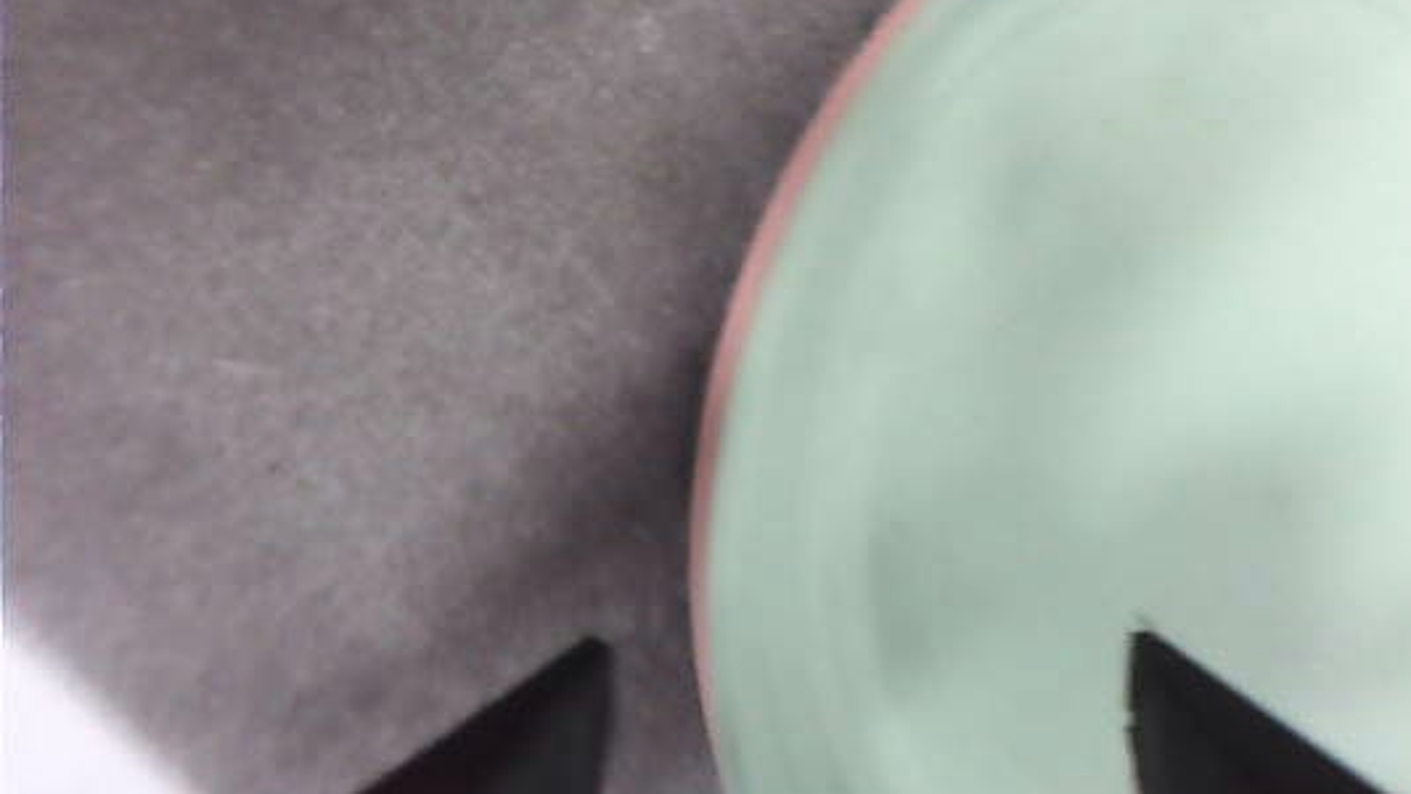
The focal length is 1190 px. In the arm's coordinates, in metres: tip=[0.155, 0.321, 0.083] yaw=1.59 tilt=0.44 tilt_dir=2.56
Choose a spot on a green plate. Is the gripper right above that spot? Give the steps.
Green plate: pixel (1221, 287)
Going straight down, the gripper lands at: (793, 601)
Gap right in the image ~ 0.072 m
Gap up in the image ~ 0.047 m
Image right, in the arm's axes = (cos(yaw), sin(yaw)) = (cos(1.59), sin(1.59)) = (-0.019, 1.000)
Image up, in the arm's axes = (-sin(yaw), cos(yaw)) = (-1.000, -0.019)
Move = gap right * image right + gap up * image up = 0.072 * (-0.019, 1.000) + 0.047 * (-1.000, -0.019) = (-0.048, 0.071) m
Goal = tip + move = (0.155, 0.321) + (-0.048, 0.071) = (0.107, 0.392) m
Distance to move = sqrt((-0.048)**2 + 0.071**2) = 0.086 m
Lined up (within 0.02 m)? 0.086 >= 0.02, so no
